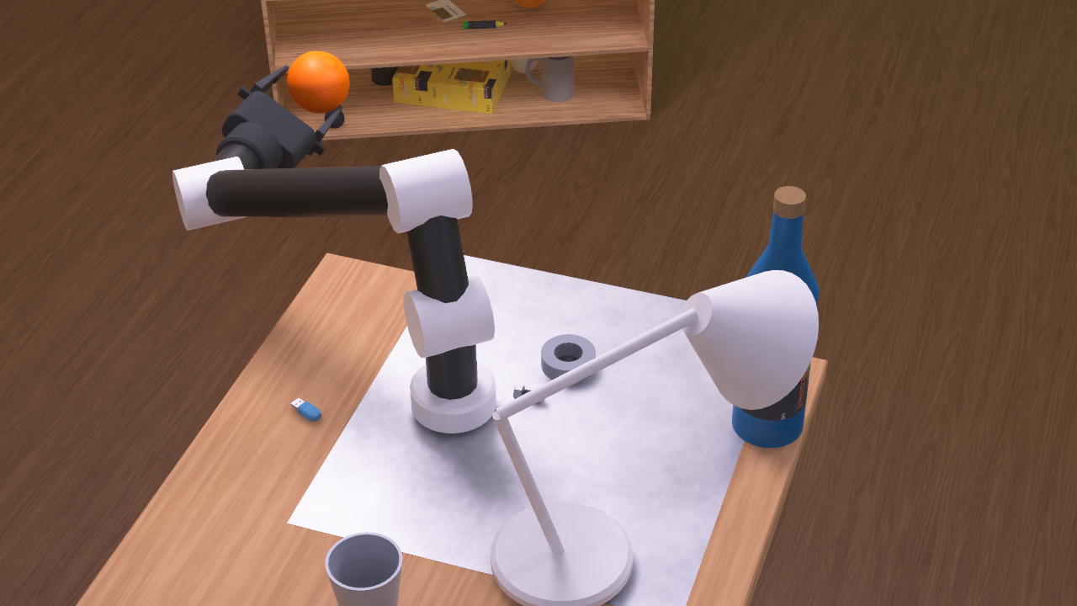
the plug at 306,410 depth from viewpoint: 6.2 ft
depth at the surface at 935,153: 12.0 ft
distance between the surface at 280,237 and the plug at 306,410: 5.3 ft
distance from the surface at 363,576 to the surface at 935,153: 7.5 ft
